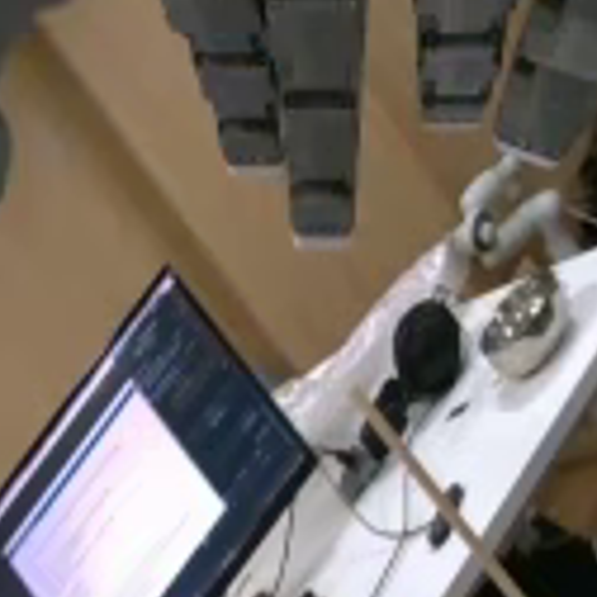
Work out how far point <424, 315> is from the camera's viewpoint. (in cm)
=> Around 100.9 cm.
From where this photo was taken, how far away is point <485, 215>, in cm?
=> Close to 261.4 cm.
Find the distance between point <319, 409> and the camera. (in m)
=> It's roughly 1.037 m from the lens.
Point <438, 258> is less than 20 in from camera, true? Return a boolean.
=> false
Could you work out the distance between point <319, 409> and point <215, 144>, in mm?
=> 1740 mm or so.
